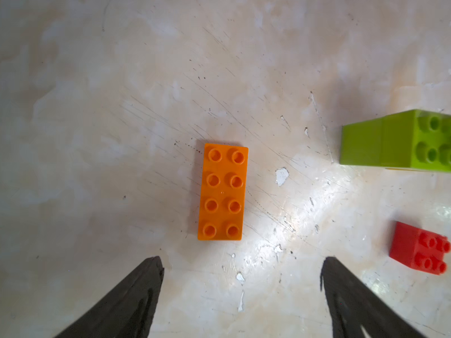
lens-to-orange plate distance: 13 cm.
width across the orange plate: 3 cm.
